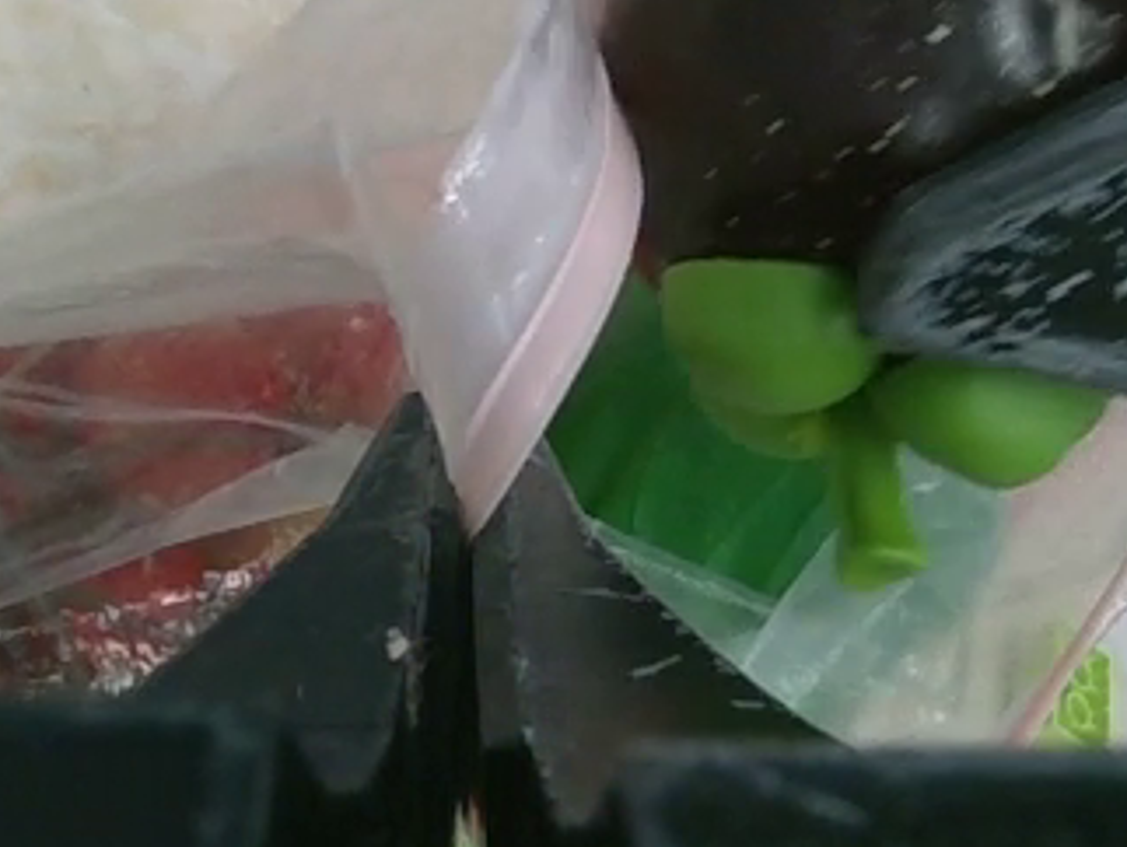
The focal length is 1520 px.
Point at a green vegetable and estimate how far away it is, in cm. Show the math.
Position in the image: (988, 421)
Edge pixels: (867, 393), (1074, 445)
Size in pixels = √((1074 − 867)² + (445 − 393)²) = 213 px
Real size ≈ 1.9 cm
Distance from the camera = focal length × real size ÷ size in pixels = 1520 × 1.9 ÷ 213 = 13.6 cm
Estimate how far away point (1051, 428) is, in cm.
13.6
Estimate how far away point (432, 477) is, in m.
0.122
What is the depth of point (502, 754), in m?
0.071
